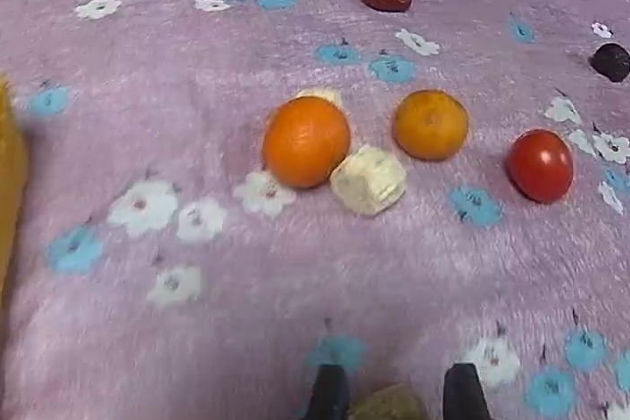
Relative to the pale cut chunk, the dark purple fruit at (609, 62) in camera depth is farther.
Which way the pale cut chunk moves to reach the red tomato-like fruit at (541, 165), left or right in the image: right.
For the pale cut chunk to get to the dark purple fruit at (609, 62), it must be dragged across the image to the right.
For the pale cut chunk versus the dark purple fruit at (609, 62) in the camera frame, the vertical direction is down.
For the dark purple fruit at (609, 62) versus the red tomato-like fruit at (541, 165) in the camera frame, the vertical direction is up.
